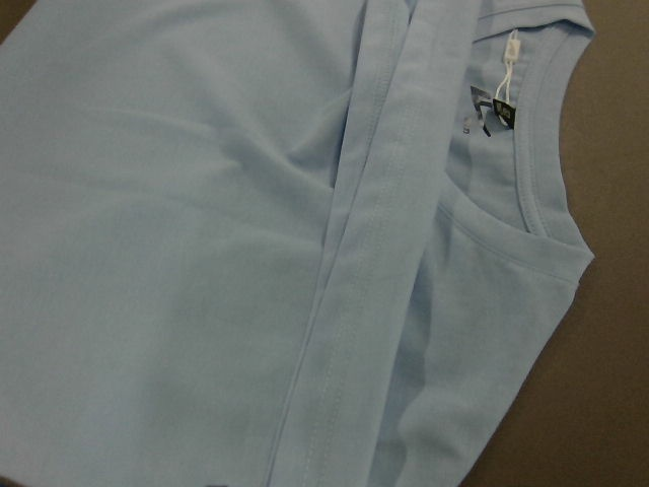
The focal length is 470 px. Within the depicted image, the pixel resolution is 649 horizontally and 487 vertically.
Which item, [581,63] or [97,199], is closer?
[97,199]

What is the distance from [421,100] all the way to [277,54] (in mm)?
98

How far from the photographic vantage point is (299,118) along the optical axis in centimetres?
27.5

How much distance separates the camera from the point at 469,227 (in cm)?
24.0

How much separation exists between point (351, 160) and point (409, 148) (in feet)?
0.11

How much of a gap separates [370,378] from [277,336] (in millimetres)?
47

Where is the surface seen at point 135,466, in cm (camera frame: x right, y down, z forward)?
(-7.9, 9.3, 19.5)

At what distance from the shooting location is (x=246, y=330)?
22.0 cm

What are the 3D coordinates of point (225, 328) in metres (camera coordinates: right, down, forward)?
(-0.047, 0.041, 0.221)

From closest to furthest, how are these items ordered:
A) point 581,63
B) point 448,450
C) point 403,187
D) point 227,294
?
point 448,450, point 227,294, point 403,187, point 581,63

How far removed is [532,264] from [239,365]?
0.15 m

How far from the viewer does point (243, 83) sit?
0.941 ft

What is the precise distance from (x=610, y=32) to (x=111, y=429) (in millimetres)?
362

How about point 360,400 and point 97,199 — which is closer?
point 360,400

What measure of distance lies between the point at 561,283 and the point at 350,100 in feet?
0.50

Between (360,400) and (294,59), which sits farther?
(294,59)

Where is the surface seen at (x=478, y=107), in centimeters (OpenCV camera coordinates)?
(8.9, -7.9, 27.5)

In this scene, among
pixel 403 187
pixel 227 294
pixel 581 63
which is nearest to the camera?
pixel 227 294

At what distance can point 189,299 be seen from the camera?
22.7 centimetres

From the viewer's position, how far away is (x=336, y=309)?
223 millimetres

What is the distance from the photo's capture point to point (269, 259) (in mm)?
236

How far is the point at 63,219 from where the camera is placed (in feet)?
0.81

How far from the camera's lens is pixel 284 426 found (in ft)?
0.66
